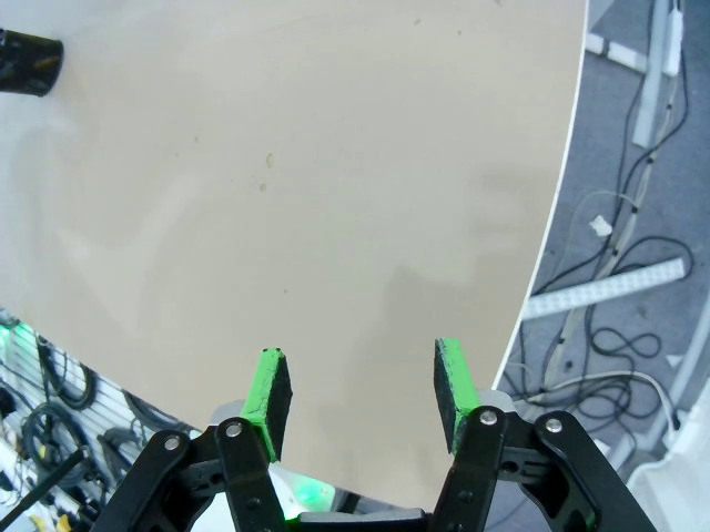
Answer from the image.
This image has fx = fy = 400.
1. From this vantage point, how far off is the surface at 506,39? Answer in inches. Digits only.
10.0
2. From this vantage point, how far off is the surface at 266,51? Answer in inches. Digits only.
11.8
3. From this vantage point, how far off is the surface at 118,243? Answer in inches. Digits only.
14.7
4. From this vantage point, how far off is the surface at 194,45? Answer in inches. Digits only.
12.3
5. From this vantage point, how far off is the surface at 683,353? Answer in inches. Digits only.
40.2
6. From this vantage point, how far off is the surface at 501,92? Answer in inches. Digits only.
10.4
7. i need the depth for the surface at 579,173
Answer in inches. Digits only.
40.7
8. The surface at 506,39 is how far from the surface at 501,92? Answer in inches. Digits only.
1.8
